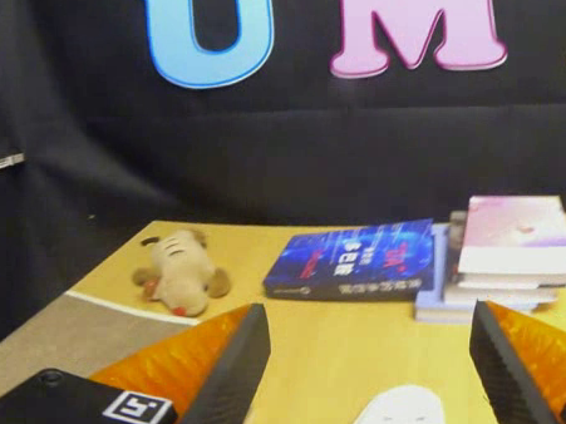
Estimate the real-world distance between the spot at (367, 24) and the spot at (501, 231). [cm]
About 51.8 centimeters.

Relative to the camera, is the spot at (441, 250) nearer than the spot at (60, 69)?
Yes.

So how far away from us is the spot at (367, 24) in this picture, in cm?
About 71.5 centimeters.

